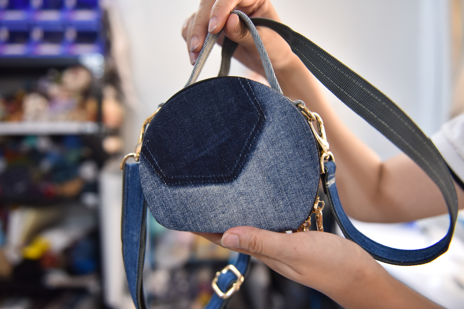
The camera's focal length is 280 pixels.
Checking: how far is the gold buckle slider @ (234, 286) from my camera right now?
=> 25.5 cm
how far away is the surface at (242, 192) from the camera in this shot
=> 19.7 cm
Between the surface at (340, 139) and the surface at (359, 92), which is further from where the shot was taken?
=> the surface at (340, 139)
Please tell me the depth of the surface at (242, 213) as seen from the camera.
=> 19.9 cm
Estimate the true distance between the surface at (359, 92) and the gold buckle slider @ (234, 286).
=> 19.2 cm
